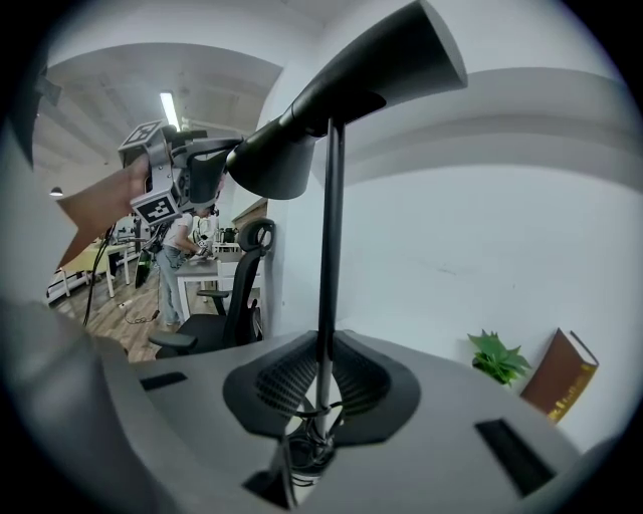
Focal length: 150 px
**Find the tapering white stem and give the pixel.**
There isn't a tapering white stem in this view.

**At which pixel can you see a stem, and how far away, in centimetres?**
(328, 252), 8.3cm

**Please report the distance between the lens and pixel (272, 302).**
Somewhere near 81.5cm.

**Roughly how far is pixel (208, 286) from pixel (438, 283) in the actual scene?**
Around 278.3cm, point to point.

